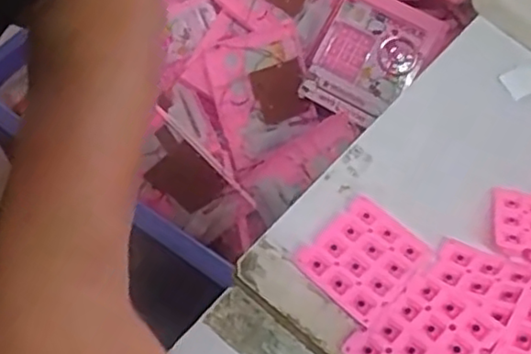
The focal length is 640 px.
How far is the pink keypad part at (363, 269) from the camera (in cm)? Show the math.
Edge pixels: (396, 221), (326, 296)
True size ≈ 5.6 cm
Size in pixels = √((396 - 326)² + (296 - 221)²) = 103 px
Depth = focal length · true size / size in pixels = 640 · 5.6 / 103 = 34.8 cm
